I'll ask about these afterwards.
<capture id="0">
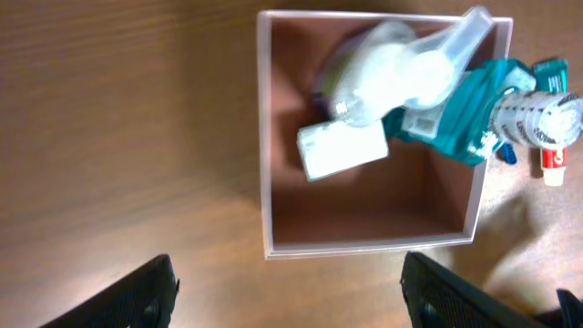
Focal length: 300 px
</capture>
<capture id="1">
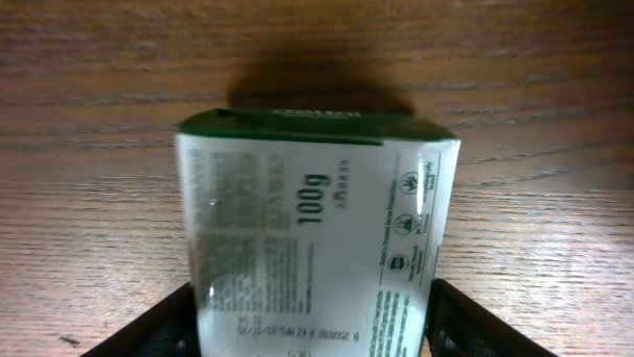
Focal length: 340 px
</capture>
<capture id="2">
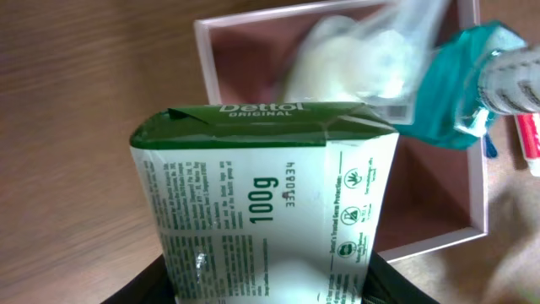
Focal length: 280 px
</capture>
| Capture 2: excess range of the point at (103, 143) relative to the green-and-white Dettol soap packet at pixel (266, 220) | 8 inches |
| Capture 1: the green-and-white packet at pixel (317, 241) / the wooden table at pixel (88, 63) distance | 3 inches |
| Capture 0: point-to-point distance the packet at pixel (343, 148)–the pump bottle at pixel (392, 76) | 6 inches |
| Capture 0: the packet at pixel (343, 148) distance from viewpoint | 12 inches |
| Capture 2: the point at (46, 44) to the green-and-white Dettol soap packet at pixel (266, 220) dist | 11 inches |
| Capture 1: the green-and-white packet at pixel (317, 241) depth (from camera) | 3 inches |
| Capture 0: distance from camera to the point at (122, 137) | 12 inches |
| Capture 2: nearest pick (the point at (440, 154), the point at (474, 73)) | The point at (474, 73) |
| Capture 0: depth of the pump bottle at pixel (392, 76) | 6 inches |
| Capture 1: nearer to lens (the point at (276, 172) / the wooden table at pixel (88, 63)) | The point at (276, 172) |
